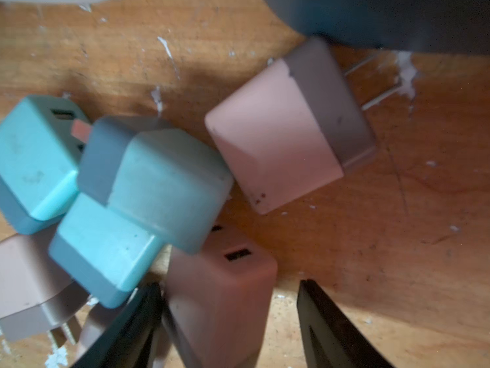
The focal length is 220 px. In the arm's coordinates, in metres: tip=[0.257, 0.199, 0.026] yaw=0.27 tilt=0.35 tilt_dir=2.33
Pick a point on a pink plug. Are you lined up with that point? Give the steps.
Pink plug: pixel (221, 299)
Spot straight below the gripper: (230, 293)
Offset right in the picture ≈ 0.000 m
Offset up in the picture ≈ 0.014 m, ignoring height (the point only appears below the landing spot because of the viewpoint)
Picture right, in the arm's axes = (cos(yaw), sin(yaw)) = (cos(0.27), sin(0.27)) = (0.964, 0.267)
Picture up, in the arm's axes = (-sin(yaw), cos(yaw)) = (-0.267, 0.964)
Move = offset right · picture right + offset up · picture up = 0.000 · (0.964, 0.267) + 0.014 · (-0.267, 0.964) = (-0.004, 0.013) m
New position = tip + move = (0.257, 0.199) + (-0.004, 0.013) = (0.253, 0.212) m
Length of the move = √((-0.004)² + 0.013²) = 0.014 m
Lined up (within 0.02 m)? 0.014 < 0.02, so yes
